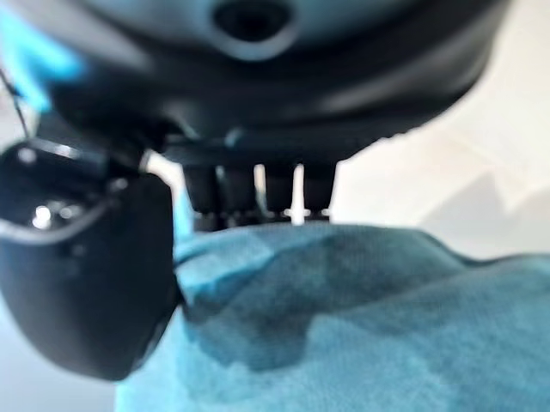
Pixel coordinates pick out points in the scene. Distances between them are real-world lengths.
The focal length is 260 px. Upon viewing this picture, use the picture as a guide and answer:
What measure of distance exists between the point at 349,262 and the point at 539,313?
0.064 m

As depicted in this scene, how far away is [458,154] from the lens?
33.7 cm

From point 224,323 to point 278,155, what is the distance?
2.39 inches

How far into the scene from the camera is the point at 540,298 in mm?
90

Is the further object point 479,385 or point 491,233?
point 491,233

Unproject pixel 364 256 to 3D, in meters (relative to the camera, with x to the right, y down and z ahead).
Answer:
(0.037, 0.017, 0.106)

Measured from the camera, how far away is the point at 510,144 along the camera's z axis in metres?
0.292

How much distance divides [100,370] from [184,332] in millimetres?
24

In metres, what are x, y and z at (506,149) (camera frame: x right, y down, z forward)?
(0.264, -0.073, 0.294)

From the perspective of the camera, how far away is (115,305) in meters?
0.067

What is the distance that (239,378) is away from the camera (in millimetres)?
85

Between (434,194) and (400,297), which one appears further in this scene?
(434,194)

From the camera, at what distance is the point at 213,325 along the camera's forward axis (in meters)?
0.090

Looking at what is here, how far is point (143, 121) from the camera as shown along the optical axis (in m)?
0.061

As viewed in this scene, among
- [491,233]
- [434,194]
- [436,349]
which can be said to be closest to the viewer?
[436,349]

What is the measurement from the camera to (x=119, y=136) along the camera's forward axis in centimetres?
6.3

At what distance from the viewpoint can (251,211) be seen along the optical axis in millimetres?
146

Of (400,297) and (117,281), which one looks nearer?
(117,281)

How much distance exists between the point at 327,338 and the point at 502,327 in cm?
5.8

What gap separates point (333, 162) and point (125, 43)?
0.081 metres

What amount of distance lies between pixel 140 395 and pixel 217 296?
0.126ft

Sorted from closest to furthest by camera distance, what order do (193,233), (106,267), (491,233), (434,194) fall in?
(106,267)
(193,233)
(491,233)
(434,194)

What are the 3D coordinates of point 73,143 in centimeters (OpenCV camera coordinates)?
(-4.5, -1.6, 5.8)
